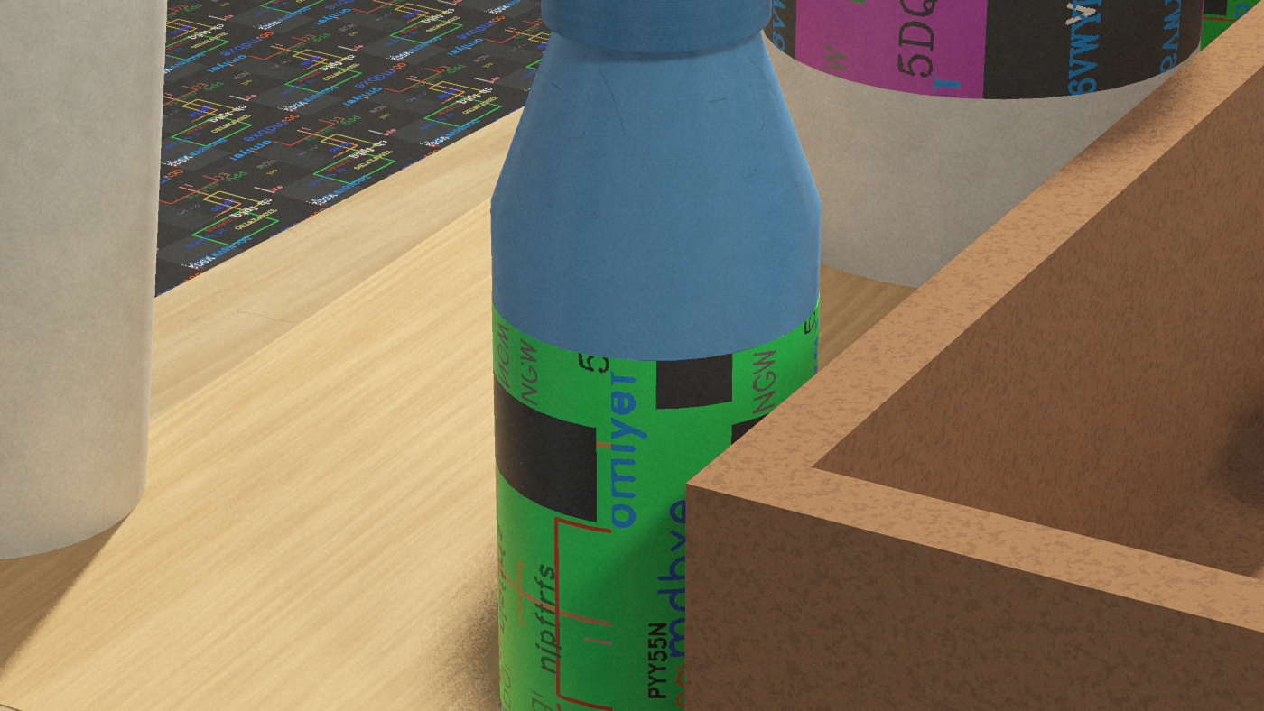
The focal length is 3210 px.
How far away does point (171, 274) sit from the point where this was shot?
Options: 246.8 centimetres | 519.6 centimetres
-> 246.8 centimetres
What is the direct line distance between point (822, 652) and point (524, 536)?
Options: 4.1 centimetres | 2.8 centimetres | 6.2 centimetres
-> 6.2 centimetres
Taking depth into account, what's the distance between point (171, 274) and point (1230, 10)?
Options: 379.5 centimetres | 90.5 centimetres | 185.3 centimetres
-> 185.3 centimetres
